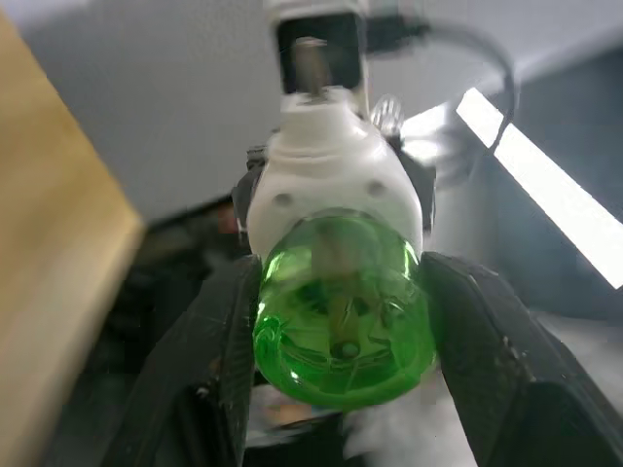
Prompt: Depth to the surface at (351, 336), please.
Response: about 85 mm

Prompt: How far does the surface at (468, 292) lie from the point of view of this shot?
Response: about 73 mm

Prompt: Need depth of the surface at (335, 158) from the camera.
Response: about 103 mm

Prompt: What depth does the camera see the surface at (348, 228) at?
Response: about 97 mm

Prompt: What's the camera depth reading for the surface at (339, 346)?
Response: about 86 mm

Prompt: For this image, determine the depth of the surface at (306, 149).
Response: about 104 mm

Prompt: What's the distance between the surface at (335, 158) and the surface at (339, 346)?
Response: about 48 mm

